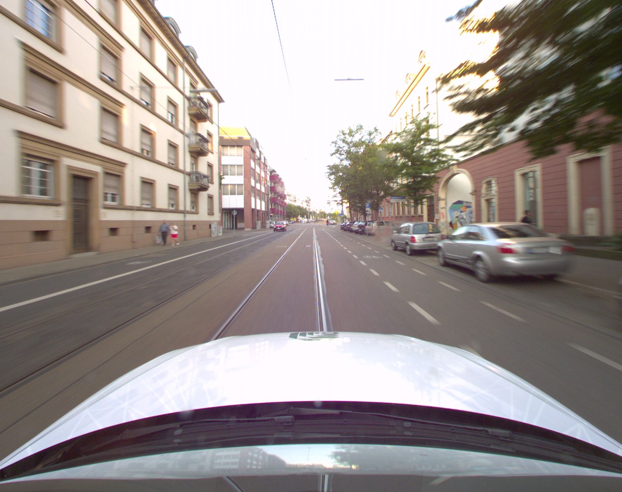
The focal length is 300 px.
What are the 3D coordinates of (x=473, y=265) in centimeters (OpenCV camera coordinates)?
(417, 47, 785)

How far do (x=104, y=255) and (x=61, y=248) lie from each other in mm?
1948

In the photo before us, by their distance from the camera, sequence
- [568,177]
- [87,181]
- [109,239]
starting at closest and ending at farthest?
[568,177] < [87,181] < [109,239]

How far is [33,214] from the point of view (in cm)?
1115

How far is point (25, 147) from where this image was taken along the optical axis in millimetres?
10622

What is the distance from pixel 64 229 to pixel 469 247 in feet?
49.9

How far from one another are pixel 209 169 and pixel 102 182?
54.1ft

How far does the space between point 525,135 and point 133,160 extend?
18715mm

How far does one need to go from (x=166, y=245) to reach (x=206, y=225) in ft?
30.7

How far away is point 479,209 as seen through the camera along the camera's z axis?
63.8ft

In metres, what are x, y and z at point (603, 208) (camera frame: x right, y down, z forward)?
(11.02, -1.41, 11.35)

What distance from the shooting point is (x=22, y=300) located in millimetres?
6404

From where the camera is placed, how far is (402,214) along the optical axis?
36.6 metres

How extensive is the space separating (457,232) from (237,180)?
47.0 metres

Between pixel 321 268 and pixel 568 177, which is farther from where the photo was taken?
pixel 568 177

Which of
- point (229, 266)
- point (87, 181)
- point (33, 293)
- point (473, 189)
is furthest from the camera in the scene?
point (473, 189)

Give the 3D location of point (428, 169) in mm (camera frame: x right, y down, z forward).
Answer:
(6049, -3922, 15294)

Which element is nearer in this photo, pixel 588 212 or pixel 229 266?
pixel 229 266

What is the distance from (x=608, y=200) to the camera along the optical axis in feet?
35.8

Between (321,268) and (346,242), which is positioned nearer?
(321,268)

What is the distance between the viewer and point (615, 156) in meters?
10.4

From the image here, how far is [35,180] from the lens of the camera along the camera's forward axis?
1140 cm

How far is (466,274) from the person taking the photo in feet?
27.4
